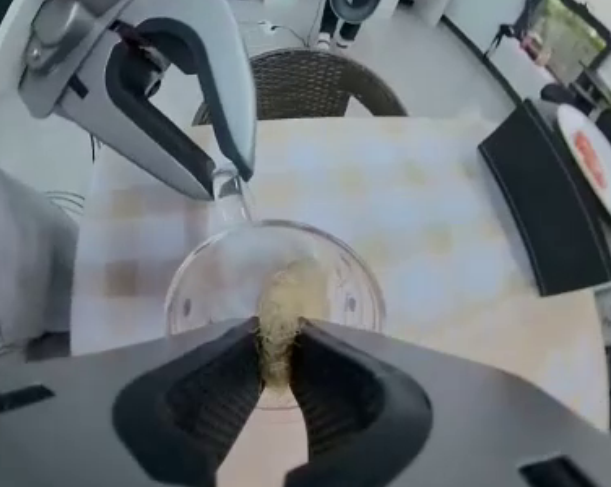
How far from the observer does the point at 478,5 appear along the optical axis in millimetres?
1561

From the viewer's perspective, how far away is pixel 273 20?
1.561 metres

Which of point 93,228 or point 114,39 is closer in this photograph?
point 114,39

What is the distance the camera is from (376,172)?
241 millimetres

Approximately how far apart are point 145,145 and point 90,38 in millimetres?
62

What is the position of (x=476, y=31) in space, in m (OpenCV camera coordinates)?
(1.906, -2.119, 1.747)

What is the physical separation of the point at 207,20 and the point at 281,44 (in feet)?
6.430

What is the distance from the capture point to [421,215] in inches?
9.25

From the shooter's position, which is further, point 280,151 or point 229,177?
point 280,151

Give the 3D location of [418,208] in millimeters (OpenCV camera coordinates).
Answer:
(114, -32, 237)

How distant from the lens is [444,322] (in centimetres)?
20.8

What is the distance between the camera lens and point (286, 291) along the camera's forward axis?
0.121m

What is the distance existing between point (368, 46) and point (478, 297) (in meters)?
2.197

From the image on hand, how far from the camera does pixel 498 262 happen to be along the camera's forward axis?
0.234m

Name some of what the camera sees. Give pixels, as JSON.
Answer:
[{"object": "clear glass cup", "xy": [275, 284]}]

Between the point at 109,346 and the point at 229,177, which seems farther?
the point at 109,346

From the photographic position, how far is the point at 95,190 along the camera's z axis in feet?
0.622

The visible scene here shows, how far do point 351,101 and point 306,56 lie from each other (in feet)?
0.625
